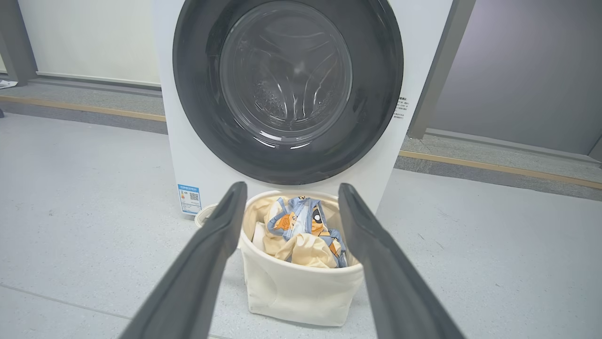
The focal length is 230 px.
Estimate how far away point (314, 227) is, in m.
0.58
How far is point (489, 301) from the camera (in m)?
0.64
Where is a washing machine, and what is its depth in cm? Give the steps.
Pixel: (293, 76)
Edge pixels: (164, 107), (415, 107)
Size in pixels = 415 - 164 = 251 px
Physical size ≈ 61.1 cm
Distance from the camera = focal length × physical size / size in pixels = 230 × 61.1 / 251 = 56.0 cm
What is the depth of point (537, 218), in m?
1.03
